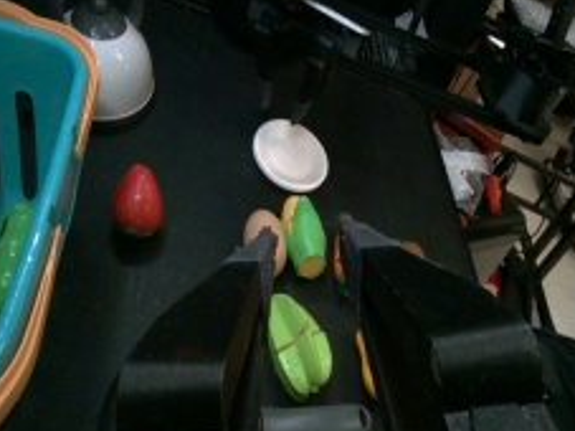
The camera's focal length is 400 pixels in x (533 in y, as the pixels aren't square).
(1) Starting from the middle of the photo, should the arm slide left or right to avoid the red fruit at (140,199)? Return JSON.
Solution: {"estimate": "right"}
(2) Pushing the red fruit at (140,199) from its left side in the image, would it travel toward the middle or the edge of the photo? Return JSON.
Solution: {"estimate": "the middle"}
